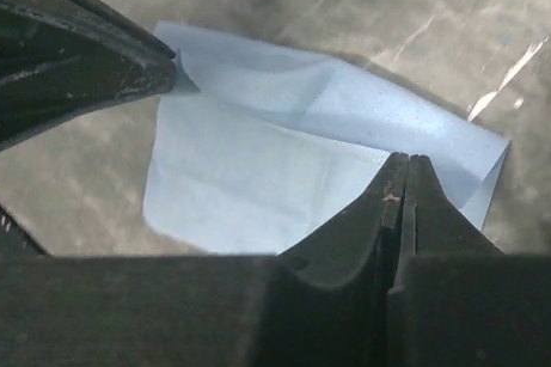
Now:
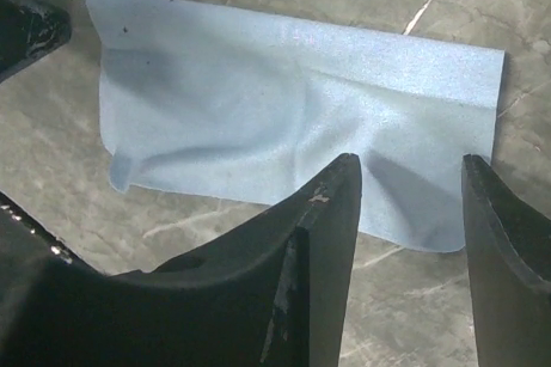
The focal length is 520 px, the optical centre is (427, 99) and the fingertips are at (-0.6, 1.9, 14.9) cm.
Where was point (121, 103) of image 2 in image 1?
[172, 166]
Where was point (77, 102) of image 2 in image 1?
[128, 178]
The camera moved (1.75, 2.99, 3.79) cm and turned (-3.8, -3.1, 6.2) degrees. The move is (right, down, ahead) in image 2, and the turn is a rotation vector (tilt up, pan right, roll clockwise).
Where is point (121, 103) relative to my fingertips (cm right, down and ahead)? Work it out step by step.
Match in image 1: (172, 166)
Lens distortion: small
Without the rotation = (172, 166) rotated by (3.8, 3.1, -6.2) degrees = (214, 155)
Disparity in x = 214 - 121 = 93 px
Pixels from centre = 214 - 427 = -213 px
Depth = (focal length · move right - pixels from centre · move ahead) / disparity = (520 · 1.75 - (-213) · 3.79) / 93 = (910 - (-807.27)) / 93 = 1717.27 / 93 = 18.5 cm
Right of the camera = (x - centre x) · depth / focal length = (121 - 427) · 18.5 / 520 = -10.9 cm
Down from the camera = (y - centre y) · depth / focal length = (103 - 99) · 18.5 / 520 = 0.1 cm
From the fingertips = (right, down, depth) - fingertips = (-10.9, 0.1, 18.5) - (-0.6, 1.9, 14.9) = (-10.3, -1.8, 3.6) cm
Between the fingers? no
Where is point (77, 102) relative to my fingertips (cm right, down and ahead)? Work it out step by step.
Match in image 1: (128, 178)
Lens distortion: small
Without the rotation = (128, 178) rotated by (3.8, 3.1, -6.2) degrees = (175, 170)
Disparity in x = 175 - 77 = 98 px
Pixels from centre = 175 - 427 = -252 px
Depth = (focal length · move right - pixels from centre · move ahead) / disparity = (520 · 1.75 - (-252) · 3.79) / 98 = (910 - (-955.08)) / 98 = 1865.08 / 98 = 19.0 cm
Right of the camera ≈ -13.0 cm
Down from the camera ≈ 0.1 cm
From the fingertips = (right, down, depth) - fingertips = (-13.0, 0.1, 19.0) - (-0.6, 1.9, 14.9) = (-12.4, -1.8, 4.1) cm
Between the fingers? no
